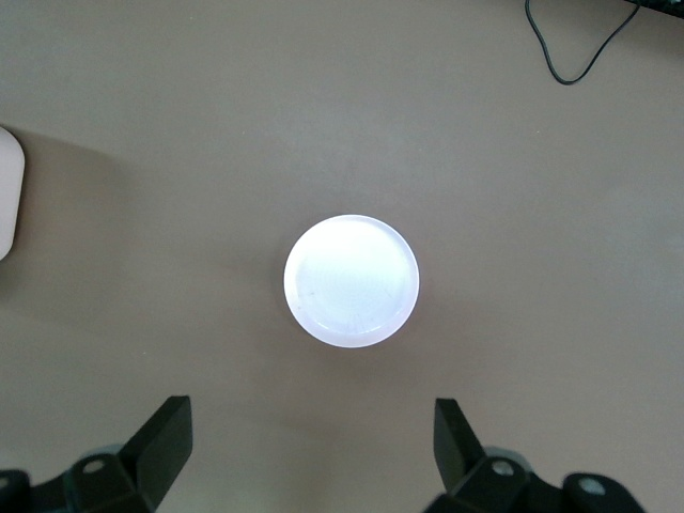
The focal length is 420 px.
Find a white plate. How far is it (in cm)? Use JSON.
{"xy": [352, 280], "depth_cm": 57.6}
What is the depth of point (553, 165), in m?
0.562
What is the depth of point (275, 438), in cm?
61.5
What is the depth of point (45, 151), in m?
0.571
